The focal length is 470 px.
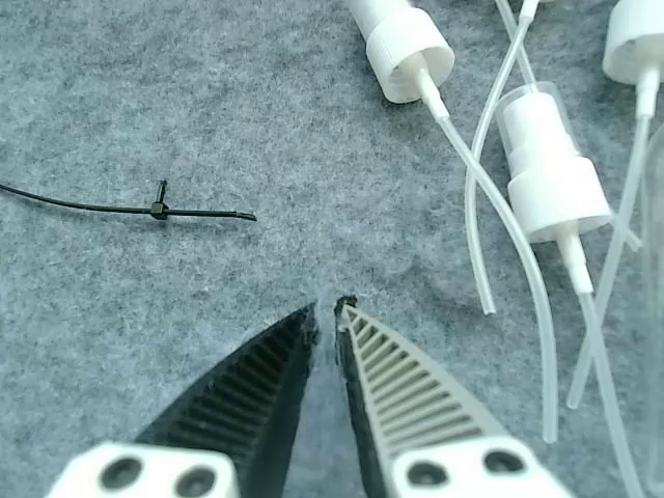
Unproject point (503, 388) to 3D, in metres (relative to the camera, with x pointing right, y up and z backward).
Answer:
(0.047, -0.039, -0.129)

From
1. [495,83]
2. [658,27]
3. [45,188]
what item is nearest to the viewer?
[658,27]

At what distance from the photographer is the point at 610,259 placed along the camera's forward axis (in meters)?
0.131

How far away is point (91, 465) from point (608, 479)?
0.121 meters

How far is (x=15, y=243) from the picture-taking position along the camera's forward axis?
17.0 cm

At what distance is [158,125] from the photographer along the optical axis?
0.555 ft

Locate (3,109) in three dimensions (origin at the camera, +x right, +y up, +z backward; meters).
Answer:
(-0.130, 0.055, -0.185)

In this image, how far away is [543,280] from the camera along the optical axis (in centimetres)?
13.4

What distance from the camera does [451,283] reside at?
0.137 meters

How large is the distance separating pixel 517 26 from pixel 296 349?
0.123 meters

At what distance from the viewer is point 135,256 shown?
6.29 inches

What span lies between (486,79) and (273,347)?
0.106m

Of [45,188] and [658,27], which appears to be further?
[45,188]

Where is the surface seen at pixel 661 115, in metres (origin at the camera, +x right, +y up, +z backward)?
(0.096, 0.039, -0.137)

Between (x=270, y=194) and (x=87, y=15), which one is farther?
(x=87, y=15)

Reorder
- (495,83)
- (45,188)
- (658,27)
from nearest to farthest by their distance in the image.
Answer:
1. (658,27)
2. (495,83)
3. (45,188)

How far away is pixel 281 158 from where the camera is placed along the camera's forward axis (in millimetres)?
157

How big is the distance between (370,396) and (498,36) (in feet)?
0.402

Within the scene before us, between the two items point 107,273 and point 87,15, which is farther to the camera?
point 87,15

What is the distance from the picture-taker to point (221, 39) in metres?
0.172

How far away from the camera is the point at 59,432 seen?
0.151 meters

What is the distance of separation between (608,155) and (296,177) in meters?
0.094

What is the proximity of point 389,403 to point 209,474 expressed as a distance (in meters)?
0.037
